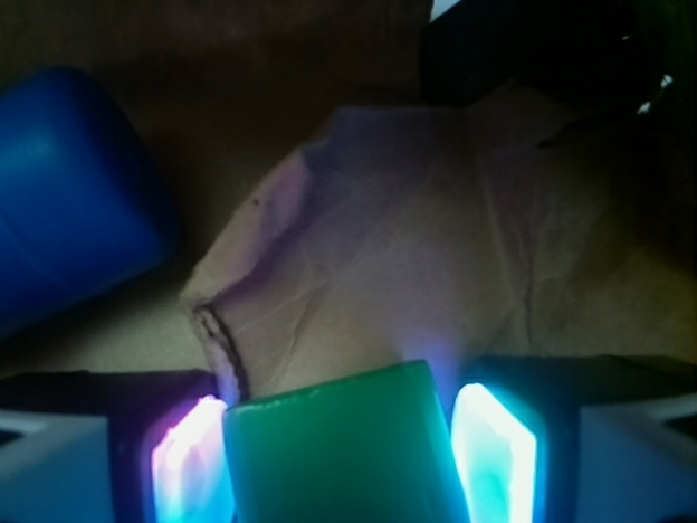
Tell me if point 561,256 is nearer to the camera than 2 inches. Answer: no
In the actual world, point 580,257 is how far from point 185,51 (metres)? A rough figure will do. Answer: ~0.08 metres
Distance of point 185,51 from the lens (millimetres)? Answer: ~67 millimetres
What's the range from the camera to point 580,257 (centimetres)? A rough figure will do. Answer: ~7 centimetres
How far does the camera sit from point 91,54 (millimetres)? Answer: ~64 millimetres
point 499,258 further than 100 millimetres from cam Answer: no
